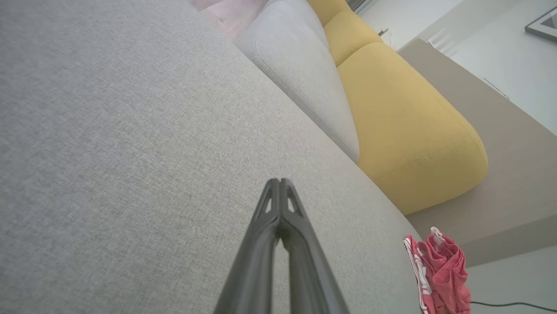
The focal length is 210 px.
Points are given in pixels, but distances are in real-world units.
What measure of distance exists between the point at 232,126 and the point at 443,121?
2.512ft

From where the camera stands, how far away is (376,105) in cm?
96.9

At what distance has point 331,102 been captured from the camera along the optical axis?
2.407 feet

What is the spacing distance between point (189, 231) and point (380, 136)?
843mm

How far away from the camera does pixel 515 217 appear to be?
2.124ft

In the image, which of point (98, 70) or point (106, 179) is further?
point (98, 70)

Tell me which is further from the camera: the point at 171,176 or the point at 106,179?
the point at 171,176

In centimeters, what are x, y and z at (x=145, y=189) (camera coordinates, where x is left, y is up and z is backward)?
(9.8, -1.7, -15.5)

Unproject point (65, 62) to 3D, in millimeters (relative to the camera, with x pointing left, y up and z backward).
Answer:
(165, 81, -155)

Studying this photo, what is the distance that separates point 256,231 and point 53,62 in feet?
0.670

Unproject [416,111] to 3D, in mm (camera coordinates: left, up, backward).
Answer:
(-518, 205, -787)

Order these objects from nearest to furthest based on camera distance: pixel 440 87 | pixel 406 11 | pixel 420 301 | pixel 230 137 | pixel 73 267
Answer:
pixel 73 267, pixel 230 137, pixel 420 301, pixel 440 87, pixel 406 11

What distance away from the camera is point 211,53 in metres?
0.306

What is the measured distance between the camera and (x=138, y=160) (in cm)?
16.0

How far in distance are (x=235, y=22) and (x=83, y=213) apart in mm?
1713

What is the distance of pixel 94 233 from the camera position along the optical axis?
12.6 cm

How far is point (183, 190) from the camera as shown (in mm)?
174

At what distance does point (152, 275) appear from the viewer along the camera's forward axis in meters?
0.137

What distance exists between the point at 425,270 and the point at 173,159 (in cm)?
52.9

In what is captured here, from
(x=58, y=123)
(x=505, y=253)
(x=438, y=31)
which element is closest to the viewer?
(x=58, y=123)

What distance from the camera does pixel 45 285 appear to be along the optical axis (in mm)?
104

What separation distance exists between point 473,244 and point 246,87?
92.6 cm
